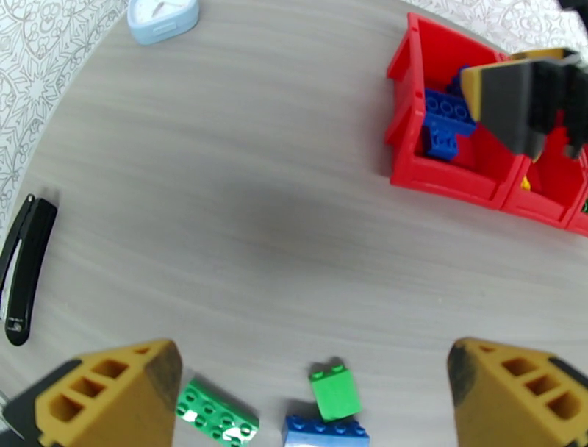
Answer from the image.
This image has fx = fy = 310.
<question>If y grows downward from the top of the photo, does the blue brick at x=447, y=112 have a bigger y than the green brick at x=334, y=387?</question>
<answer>no</answer>
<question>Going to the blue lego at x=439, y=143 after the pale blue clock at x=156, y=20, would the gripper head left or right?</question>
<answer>right</answer>
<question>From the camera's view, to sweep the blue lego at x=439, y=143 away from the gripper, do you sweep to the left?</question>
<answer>no</answer>
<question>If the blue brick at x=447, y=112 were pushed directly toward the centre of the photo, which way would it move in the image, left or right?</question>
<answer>left</answer>
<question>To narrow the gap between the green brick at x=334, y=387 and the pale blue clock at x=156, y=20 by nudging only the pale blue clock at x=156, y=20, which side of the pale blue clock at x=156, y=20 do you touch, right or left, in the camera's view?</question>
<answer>left</answer>
